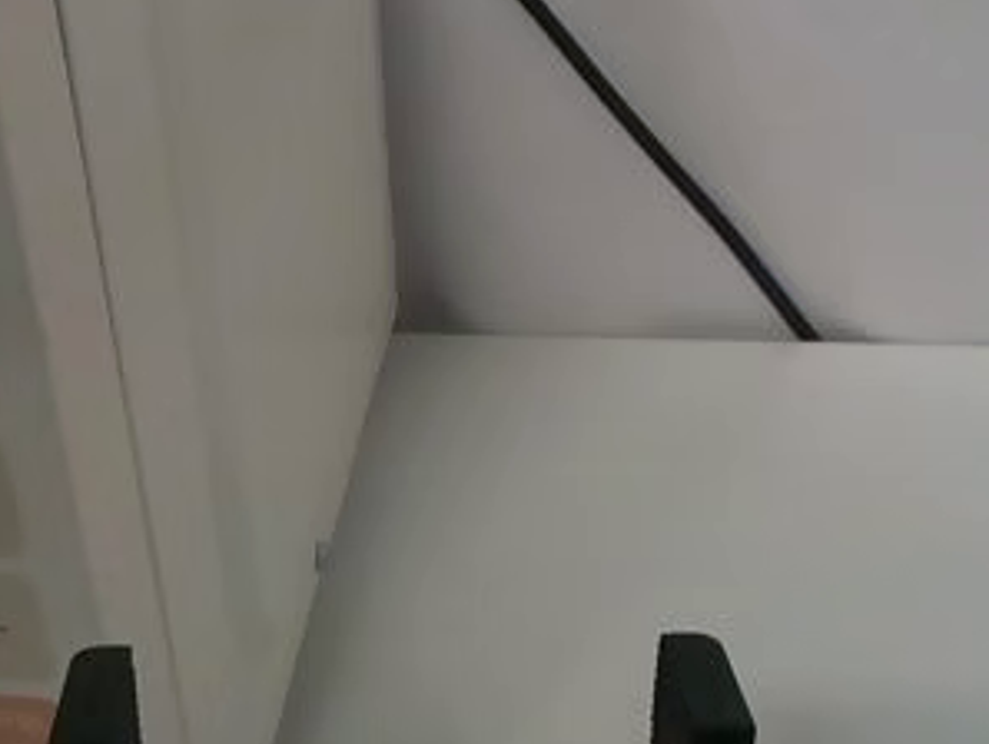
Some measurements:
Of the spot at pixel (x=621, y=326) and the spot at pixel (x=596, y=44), the spot at pixel (x=596, y=44) is higher.
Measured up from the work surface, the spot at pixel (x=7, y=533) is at 14 cm.
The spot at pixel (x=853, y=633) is 0 cm above the work surface.
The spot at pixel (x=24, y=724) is 10 cm above the work surface.
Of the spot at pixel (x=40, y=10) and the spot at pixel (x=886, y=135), the spot at pixel (x=886, y=135) is lower.
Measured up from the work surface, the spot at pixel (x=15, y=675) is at 11 cm.
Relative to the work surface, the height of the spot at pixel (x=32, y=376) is 17 cm.
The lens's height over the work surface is 27 cm.
